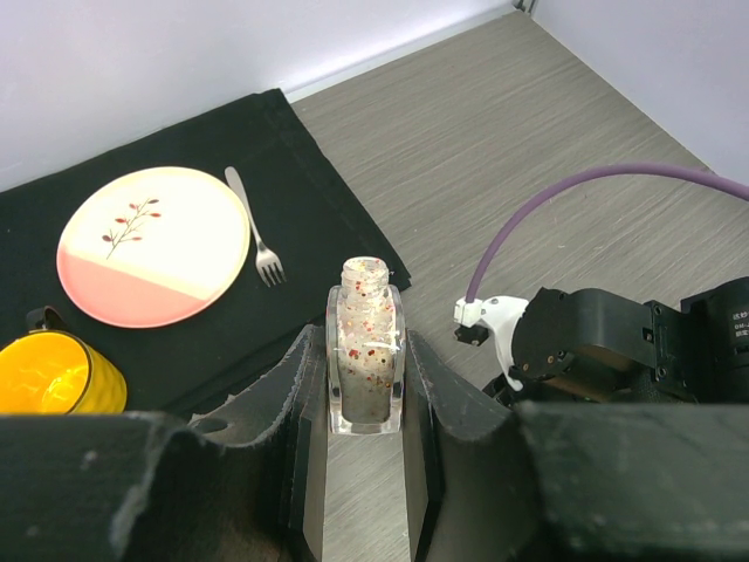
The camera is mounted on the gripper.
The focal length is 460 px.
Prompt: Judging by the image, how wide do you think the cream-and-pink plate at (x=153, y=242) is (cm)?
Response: approximately 20.7 cm

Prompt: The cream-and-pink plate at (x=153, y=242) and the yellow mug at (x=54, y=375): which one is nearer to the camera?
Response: the yellow mug

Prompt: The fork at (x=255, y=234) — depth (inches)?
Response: approximately 21.0 in

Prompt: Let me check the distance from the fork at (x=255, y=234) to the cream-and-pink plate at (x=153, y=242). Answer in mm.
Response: approximately 114 mm

